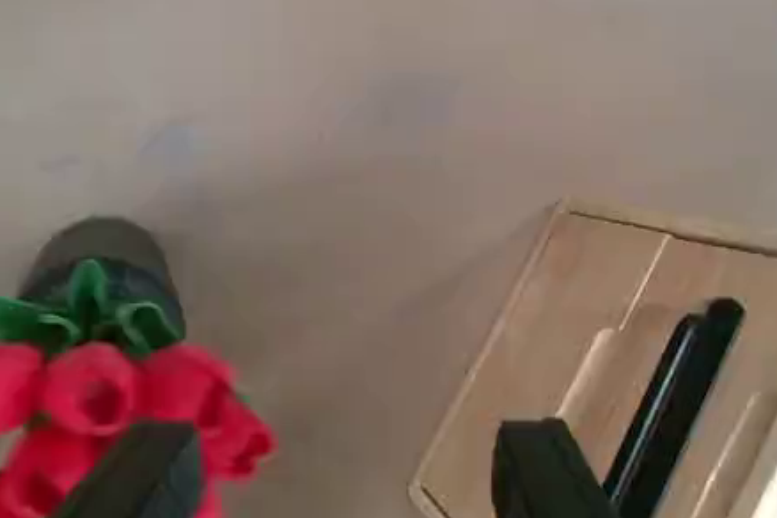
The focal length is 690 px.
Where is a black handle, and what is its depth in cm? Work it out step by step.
Location: (701, 339)
Opposite edges: (645, 394), (697, 417)
Span in pixels = sqrt((697 - 645)**2 + (417 - 394)**2) = 57 px
True span ~ 4.0 cm
Depth = focal length * true span / span in pixels = 690 * 4.0 / 57 = 48.4 cm
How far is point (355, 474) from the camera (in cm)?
66.0
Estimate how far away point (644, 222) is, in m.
0.586
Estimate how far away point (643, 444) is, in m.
0.450
